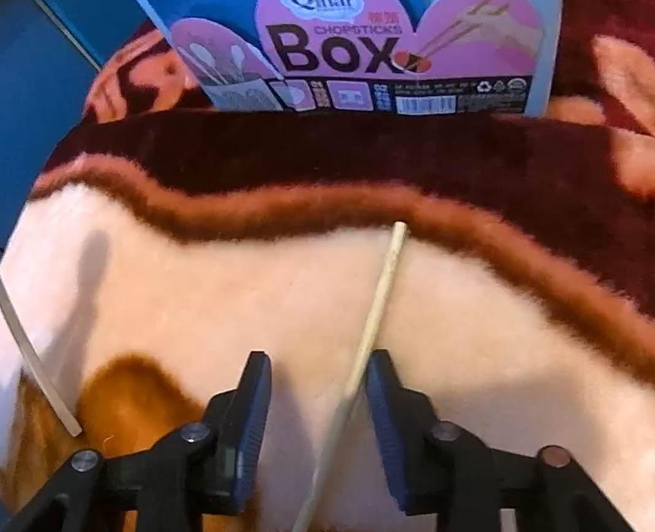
The range from the camera to the single wooden chopstick at pixel (376, 313) is 12.6cm.
From the camera's viewpoint, the farther of the spot at (51, 76) and the spot at (604, 379) is the spot at (51, 76).
The camera sees the spot at (464, 318) at a depth of 11.9cm.
The camera's distance to the spot at (26, 314) comes out to 19.1cm.
The depth of the spot at (602, 340) is 10.1cm.
The estimated depth of the spot at (123, 236) from the camera is 18.2cm.
From the viewpoint of this photo, the spot at (449, 327) is 11.9cm away.
The direct distance between the spot at (26, 314) and the single wooden chopstick at pixel (376, 313) works out to 22.8cm.
